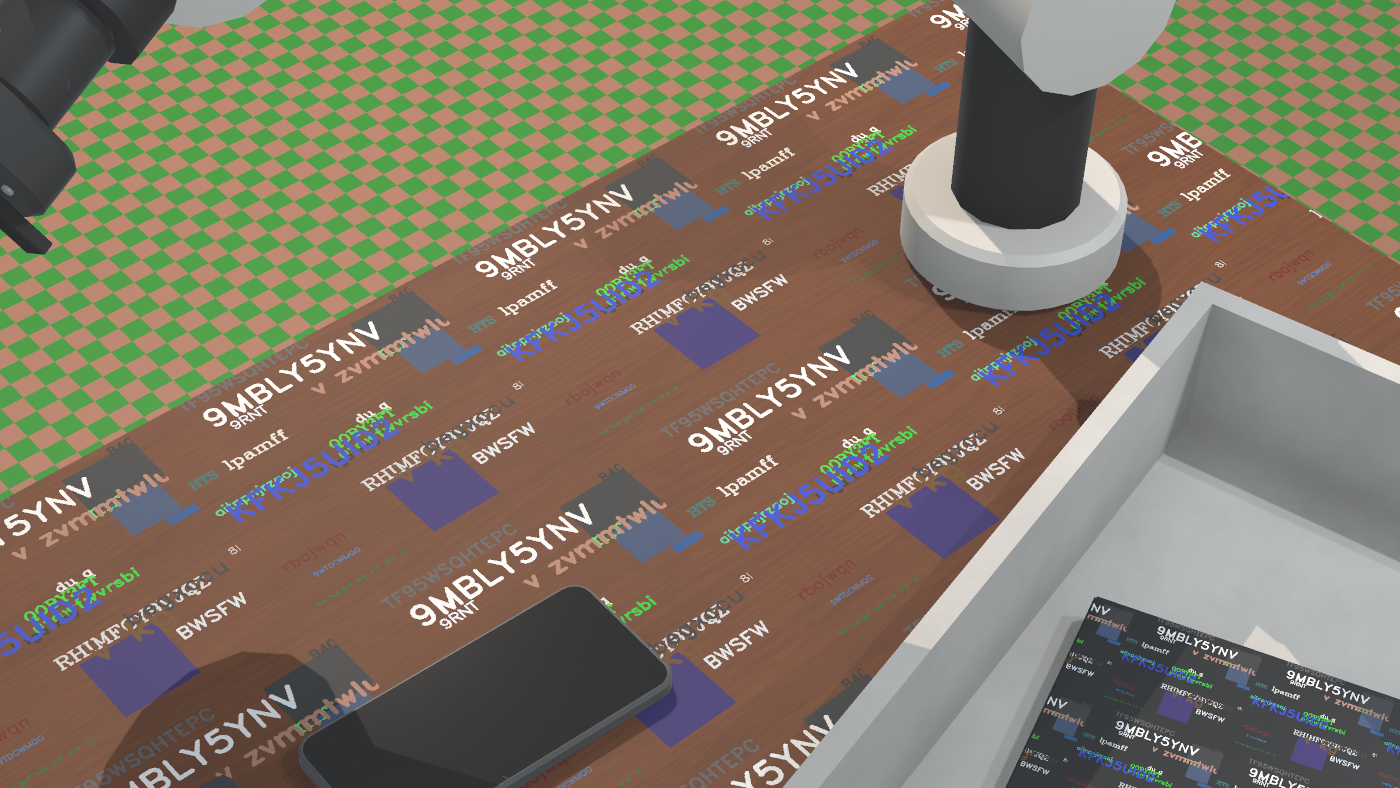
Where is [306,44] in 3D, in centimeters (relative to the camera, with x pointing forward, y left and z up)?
(236.3, 36.8, 32.7)

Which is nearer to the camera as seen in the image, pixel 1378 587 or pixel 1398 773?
pixel 1398 773

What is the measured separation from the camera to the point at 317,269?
7.006 ft

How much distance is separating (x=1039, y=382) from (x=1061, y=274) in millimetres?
55

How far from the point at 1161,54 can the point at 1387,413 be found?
1343 millimetres

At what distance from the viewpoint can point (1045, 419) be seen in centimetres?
114.9

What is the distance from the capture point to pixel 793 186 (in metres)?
1.27

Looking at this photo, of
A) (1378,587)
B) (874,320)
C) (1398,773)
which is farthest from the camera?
(874,320)

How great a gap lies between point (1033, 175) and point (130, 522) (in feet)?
1.43

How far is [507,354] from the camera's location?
1.18 m

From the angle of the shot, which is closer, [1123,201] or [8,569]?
[8,569]

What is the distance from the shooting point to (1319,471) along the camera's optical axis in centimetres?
111.6

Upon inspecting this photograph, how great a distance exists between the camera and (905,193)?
1.21 metres

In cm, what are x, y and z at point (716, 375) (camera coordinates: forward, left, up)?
(116.7, -0.8, 0.9)

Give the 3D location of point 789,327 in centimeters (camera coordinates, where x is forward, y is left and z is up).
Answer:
(119.1, -4.2, 3.1)

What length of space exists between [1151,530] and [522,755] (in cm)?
29.6

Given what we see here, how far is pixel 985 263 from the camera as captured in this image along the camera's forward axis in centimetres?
118.0

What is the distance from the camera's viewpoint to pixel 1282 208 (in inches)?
49.55

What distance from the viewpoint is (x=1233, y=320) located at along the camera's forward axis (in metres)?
1.09

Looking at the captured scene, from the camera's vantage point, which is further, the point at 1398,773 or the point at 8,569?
the point at 8,569

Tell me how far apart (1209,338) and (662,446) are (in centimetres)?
24.6

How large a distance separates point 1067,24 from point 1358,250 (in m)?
0.24

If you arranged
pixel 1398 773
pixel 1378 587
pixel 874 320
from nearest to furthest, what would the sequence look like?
1. pixel 1398 773
2. pixel 1378 587
3. pixel 874 320
